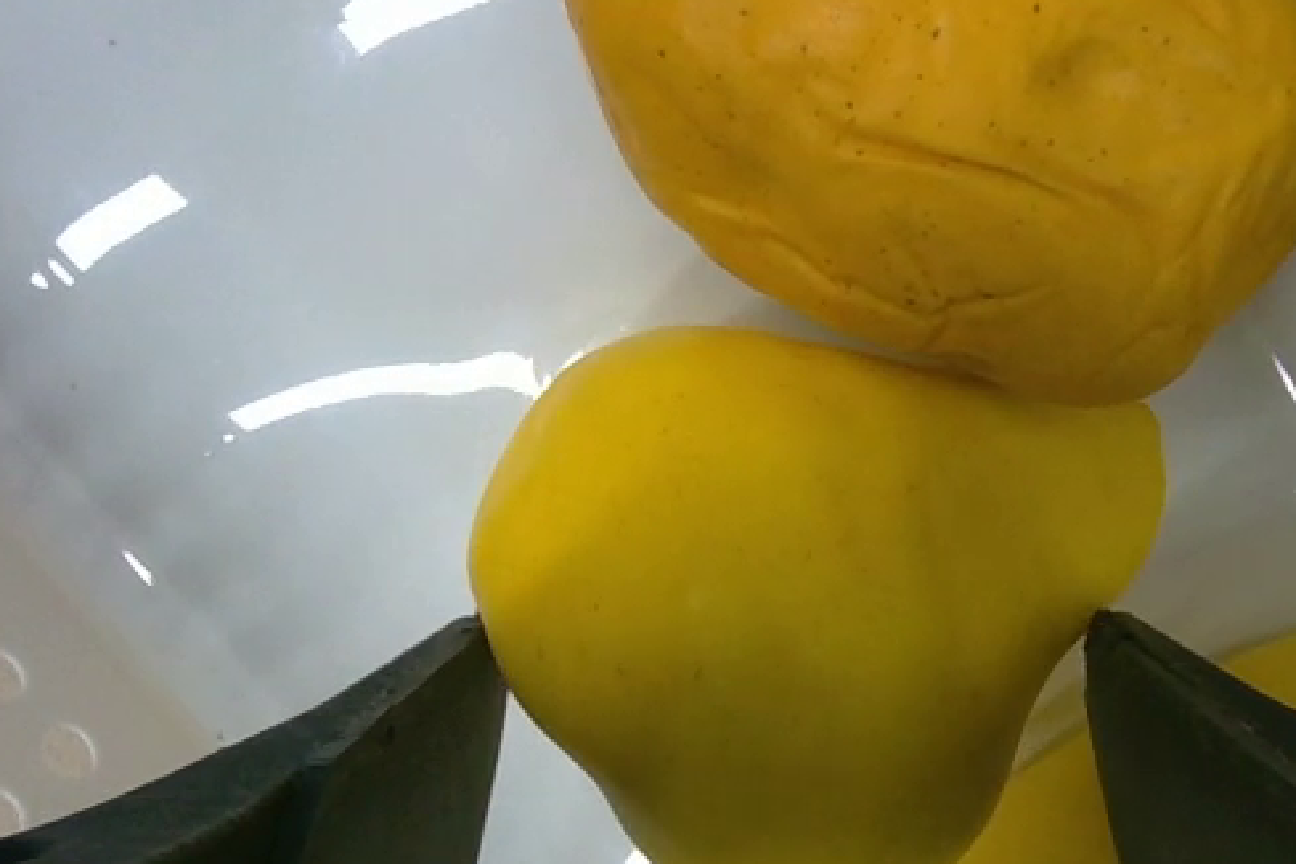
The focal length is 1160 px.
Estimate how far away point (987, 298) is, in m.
0.12
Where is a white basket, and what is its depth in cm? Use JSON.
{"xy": [160, 221], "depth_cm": 16.2}
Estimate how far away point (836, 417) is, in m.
0.12
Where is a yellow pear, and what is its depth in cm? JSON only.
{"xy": [809, 539], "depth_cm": 11.9}
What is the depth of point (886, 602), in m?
0.12
